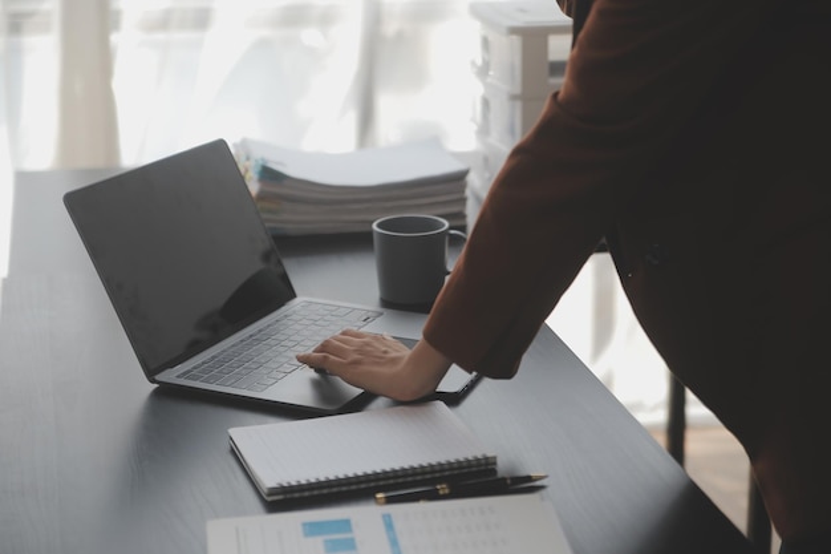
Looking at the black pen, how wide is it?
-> 0.01 metres
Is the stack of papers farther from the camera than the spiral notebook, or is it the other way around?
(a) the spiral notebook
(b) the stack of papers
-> b
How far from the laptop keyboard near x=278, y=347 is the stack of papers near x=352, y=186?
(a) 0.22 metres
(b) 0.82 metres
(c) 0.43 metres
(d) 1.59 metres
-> c
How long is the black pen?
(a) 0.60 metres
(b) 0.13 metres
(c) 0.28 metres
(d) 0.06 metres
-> b
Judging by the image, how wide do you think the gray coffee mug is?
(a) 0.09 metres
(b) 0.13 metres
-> a
